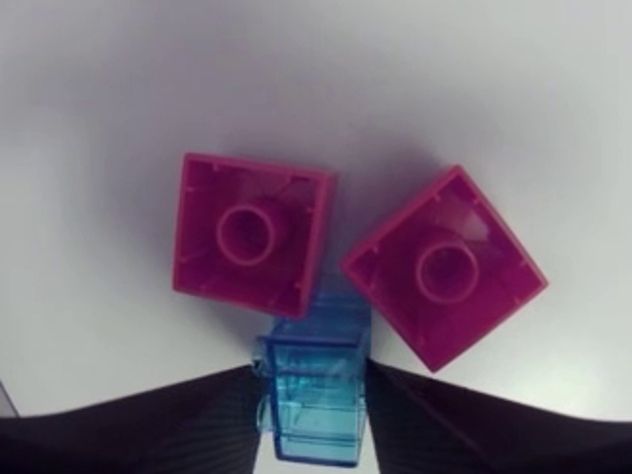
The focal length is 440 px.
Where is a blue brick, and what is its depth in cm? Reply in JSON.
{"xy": [316, 405], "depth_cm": 8.9}
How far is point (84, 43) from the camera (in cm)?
11.1
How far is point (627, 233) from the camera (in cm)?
9.7
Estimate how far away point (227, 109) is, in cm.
10.9
